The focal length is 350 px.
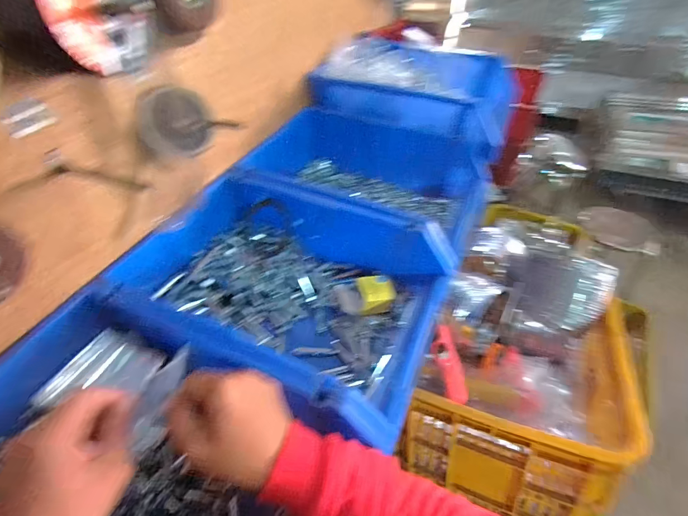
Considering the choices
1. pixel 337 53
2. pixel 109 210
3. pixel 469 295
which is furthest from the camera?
pixel 337 53

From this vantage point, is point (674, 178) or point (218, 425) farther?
point (674, 178)

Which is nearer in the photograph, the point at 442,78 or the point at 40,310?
the point at 40,310

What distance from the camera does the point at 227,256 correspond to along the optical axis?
62.5 centimetres

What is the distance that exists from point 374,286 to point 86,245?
1.364 feet

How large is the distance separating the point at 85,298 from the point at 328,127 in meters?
0.572

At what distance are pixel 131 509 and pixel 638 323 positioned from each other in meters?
1.549

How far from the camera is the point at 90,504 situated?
0.873 feet

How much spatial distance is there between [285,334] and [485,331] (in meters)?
0.454

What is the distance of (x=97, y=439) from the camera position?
0.278m

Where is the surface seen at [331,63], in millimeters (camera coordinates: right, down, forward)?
(-29, -453, 806)

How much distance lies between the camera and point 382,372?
1.724 feet

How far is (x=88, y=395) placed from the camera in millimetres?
276

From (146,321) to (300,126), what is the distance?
507 mm

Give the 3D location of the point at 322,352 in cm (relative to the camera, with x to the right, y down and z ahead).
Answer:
(-3.5, 15.3, 56.1)

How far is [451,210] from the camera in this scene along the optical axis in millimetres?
773

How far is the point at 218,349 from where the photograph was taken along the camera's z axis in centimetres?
55.9

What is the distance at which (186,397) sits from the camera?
0.310m

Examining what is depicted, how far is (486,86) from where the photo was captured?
86.5cm

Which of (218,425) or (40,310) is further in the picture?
(40,310)

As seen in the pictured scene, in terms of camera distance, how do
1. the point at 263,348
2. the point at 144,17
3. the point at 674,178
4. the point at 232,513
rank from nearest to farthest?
the point at 144,17 → the point at 232,513 → the point at 263,348 → the point at 674,178

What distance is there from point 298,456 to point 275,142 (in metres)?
0.614

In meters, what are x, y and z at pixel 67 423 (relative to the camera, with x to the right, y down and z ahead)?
(-0.211, 0.126, 0.263)
